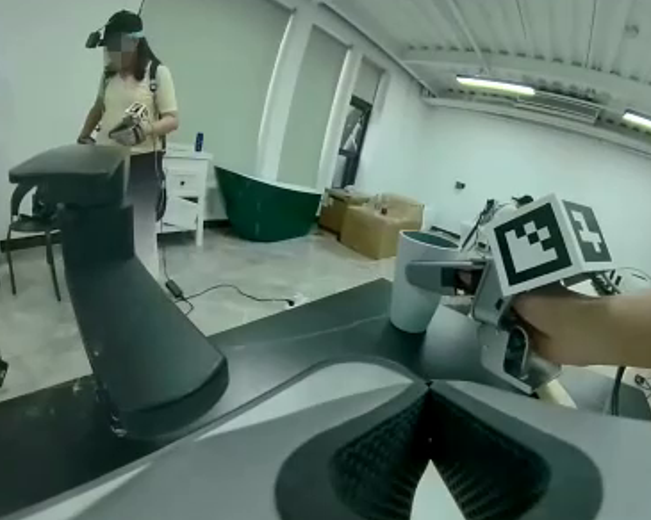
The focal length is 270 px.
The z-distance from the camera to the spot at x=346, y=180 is 4.51 m.
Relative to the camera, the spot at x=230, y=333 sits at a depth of 0.31 m.
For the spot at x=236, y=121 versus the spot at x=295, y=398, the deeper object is the spot at x=236, y=121.
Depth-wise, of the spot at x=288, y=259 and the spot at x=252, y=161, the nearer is the spot at x=288, y=259.
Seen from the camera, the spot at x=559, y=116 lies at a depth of 2.79 m.
